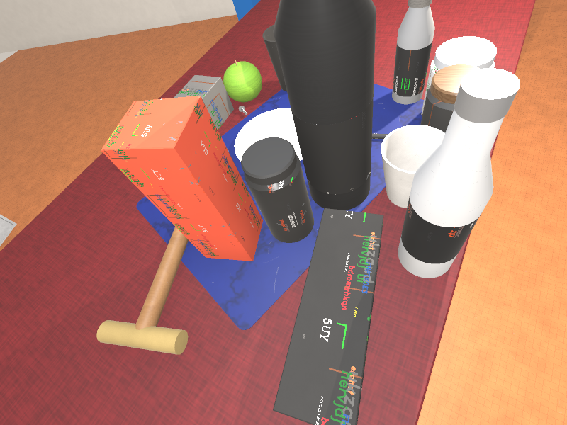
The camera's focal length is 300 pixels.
Prompt: Camera-to-jar at (278, 188) range (centimeters)?
Response: Its depth is about 31.0 centimetres.

Prompt: Which is closer to where the photo was taken from, the bottle at (456, 175) or the box at (187, 174)?
Response: The bottle is nearer.

Prompt: Please report the distance between the lens and the cup at (407, 156). I need it in centimeters.
Response: 40.3 centimetres, roughly.

Prompt: Give me the range from the camera to the point at (317, 290). I need it in centimeters.
Response: Approximately 28.9 centimetres.

Prompt: What's the z-distance of the point at (290, 82) from the camera (centimeters)?
Response: The depth is 28.1 centimetres.

Prompt: What distance separates the point at (318, 191) from the camera (centimeters)?
Response: 40.3 centimetres, roughly.

Prompt: What's the distance to the point at (539, 246) from the camera position (centimeters)?
Response: 108.2 centimetres from the camera.

